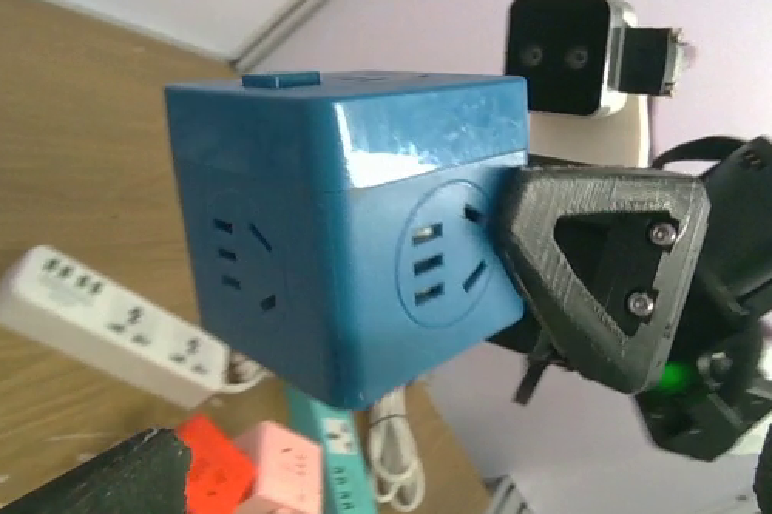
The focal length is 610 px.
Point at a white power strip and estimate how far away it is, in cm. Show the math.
Location: (54, 300)
Edges: (5, 276), (225, 385)
Apparent size = √((225 - 5)² + (385 - 276)²) = 246 px
Physical size ≈ 16.4 cm
Distance = focal length × physical size / apparent size = 610 × 16.4 / 246 = 40.7 cm
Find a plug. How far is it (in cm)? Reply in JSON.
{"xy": [223, 473], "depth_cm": 38.3}
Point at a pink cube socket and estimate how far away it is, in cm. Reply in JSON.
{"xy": [284, 503], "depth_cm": 41.4}
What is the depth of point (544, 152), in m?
0.23
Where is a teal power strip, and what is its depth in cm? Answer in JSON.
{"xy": [349, 503], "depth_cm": 51.0}
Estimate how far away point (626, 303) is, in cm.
17.2
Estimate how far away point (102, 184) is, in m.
0.52
